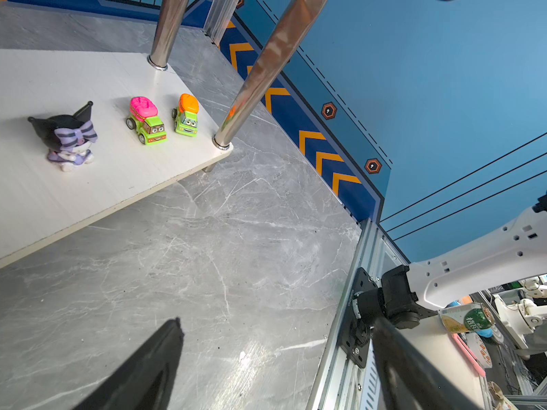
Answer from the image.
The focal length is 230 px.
The vector from the surface at (209, 260) to the surface at (357, 309) has a length of 32 cm.
In terms of distance to the camera, between the surface at (77, 85) and the surface at (414, 149) the larger belongs to the surface at (414, 149).
From where the picture was taken, the surface at (151, 152) is about 30 cm away.
Seen from the camera, of the surface at (151, 32) and the surface at (532, 224) the further one is the surface at (151, 32).
